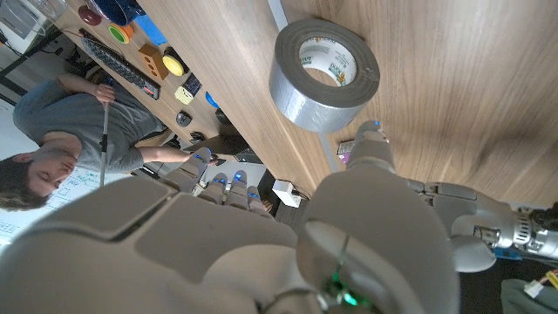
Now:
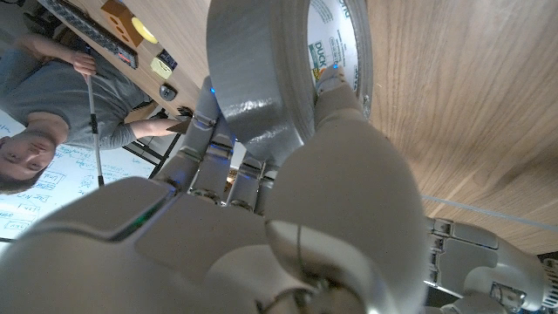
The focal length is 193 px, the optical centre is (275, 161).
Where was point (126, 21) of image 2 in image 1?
[158, 59]
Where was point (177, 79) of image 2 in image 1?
[194, 107]
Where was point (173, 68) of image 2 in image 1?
[194, 94]
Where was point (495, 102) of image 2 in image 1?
[447, 94]
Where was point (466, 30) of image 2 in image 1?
[414, 45]
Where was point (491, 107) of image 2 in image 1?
[445, 98]
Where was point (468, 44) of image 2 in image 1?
[417, 54]
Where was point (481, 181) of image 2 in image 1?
[459, 166]
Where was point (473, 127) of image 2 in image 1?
[438, 116]
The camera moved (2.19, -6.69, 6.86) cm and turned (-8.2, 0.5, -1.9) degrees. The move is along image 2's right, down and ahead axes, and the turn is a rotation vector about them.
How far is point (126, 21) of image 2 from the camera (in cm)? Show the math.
In image 1: (158, 59)
Lens distortion: small, but non-square pixels can throw off triangulation
Depth ≈ 58.4 cm
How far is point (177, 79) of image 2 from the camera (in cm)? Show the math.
In image 1: (194, 107)
Lens distortion: small, but non-square pixels can throw off triangulation
Depth ≈ 77.2 cm
